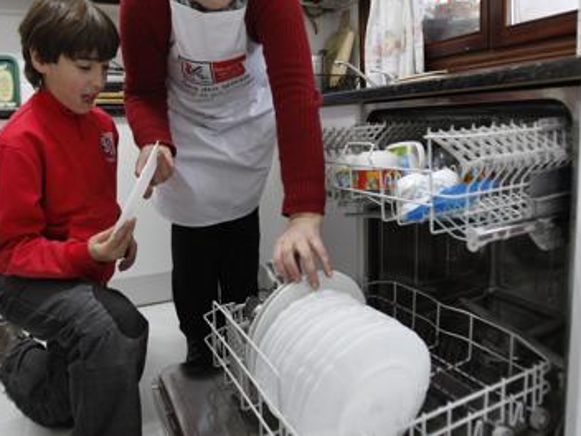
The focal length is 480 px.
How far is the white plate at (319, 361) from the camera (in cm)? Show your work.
Endpoints: (319, 294), (319, 428)
Actual size ≈ 17.2 cm
Apparent size = 428 - 294 = 134 px
Depth = focal length × actual size / apparent size = 480 × 17.2 / 134 = 61.6 cm
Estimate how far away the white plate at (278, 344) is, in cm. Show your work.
Endpoints: (331, 287), (268, 402)
Actual size ≈ 18.3 cm
Apparent size = √((331 - 268)² + (402 - 287)²) = 131 px
Depth = focal length × actual size / apparent size = 480 × 18.3 / 131 = 67.1 cm
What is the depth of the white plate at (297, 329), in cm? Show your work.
Endpoints: (344, 292), (262, 386)
Actual size ≈ 17.0 cm
Apparent size = √((344 - 262)² + (386 - 292)²) = 125 px
Depth = focal length × actual size / apparent size = 480 × 17.0 / 125 = 65.3 cm
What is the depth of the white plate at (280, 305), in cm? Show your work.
Endpoints: (247, 355), (361, 288)
Actual size ≈ 19.6 cm
Apparent size = √((361 - 247)² + (355 - 288)²) = 132 px
Depth = focal length × actual size / apparent size = 480 × 19.6 / 132 = 71.3 cm
